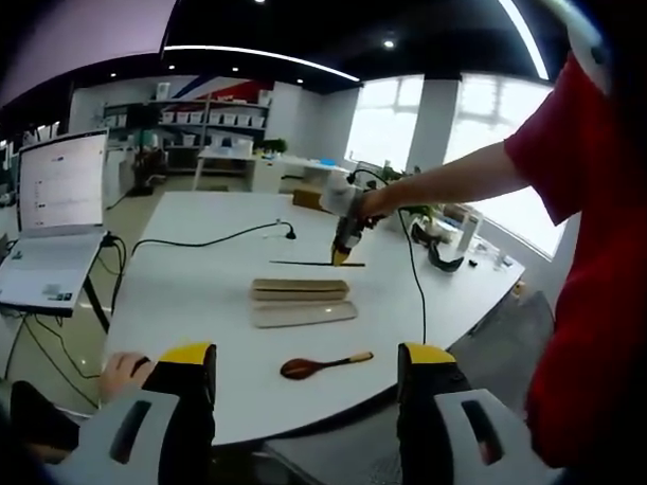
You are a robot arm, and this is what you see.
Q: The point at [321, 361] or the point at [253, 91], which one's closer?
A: The point at [321, 361], by the look of it.
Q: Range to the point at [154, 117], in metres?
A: I'd estimate 2.66 metres.
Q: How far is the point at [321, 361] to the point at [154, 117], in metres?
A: I get 4.51 metres.
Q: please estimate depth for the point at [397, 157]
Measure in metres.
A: Approximately 3.42 metres.
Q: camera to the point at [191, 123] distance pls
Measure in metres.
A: It's about 4.14 metres away.
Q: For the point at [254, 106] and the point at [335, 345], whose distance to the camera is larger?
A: The point at [254, 106] is more distant.
